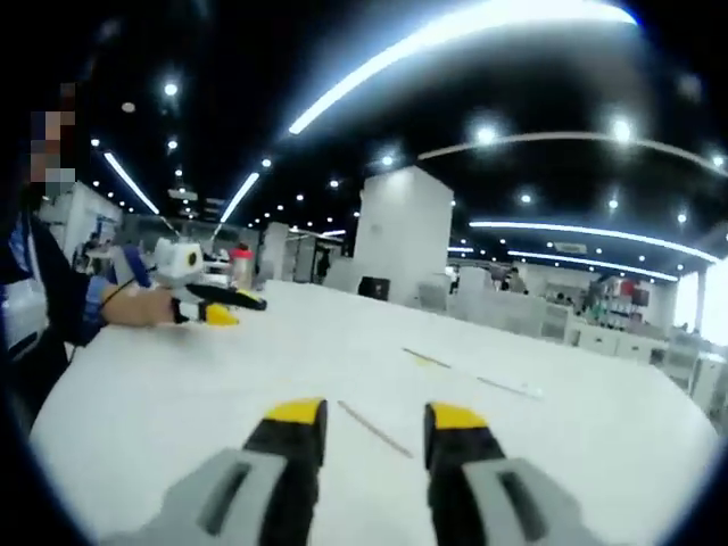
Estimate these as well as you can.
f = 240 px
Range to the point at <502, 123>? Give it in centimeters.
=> 193.1 cm
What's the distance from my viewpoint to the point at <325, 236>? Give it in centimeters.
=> 560.3 cm
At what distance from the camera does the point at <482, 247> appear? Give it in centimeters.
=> 493.7 cm
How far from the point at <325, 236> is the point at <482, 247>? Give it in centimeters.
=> 367.7 cm
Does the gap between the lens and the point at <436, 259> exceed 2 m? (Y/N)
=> Y
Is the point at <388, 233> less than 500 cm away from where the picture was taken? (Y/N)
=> Y
